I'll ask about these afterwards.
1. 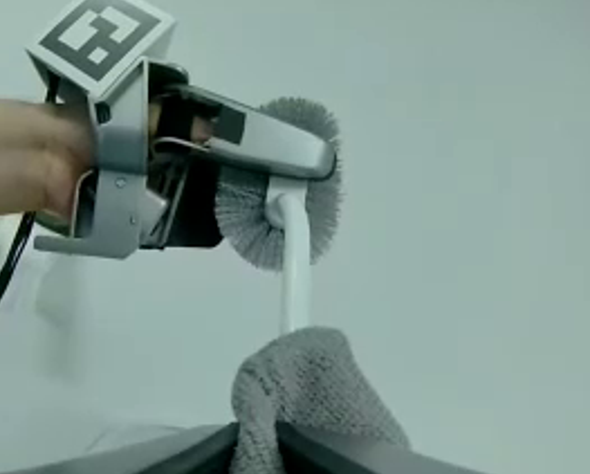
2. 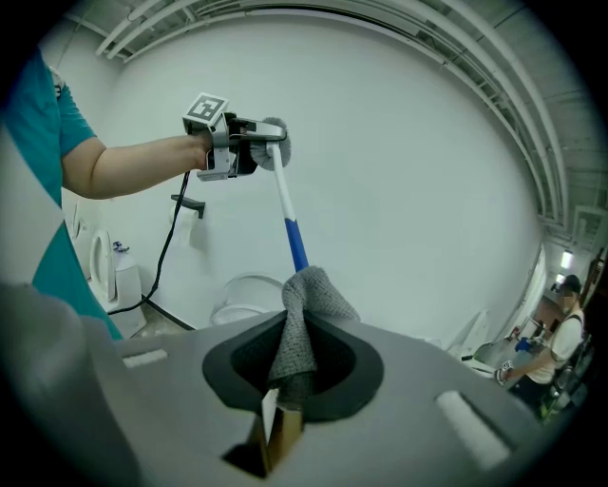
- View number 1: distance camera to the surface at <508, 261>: 23.8 in
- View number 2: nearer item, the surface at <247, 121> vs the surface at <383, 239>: The surface at <247, 121>
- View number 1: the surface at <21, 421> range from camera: 27.9 in
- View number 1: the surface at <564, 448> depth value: 23.1 in
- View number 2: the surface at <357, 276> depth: 27.8 in
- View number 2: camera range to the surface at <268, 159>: 10.5 in
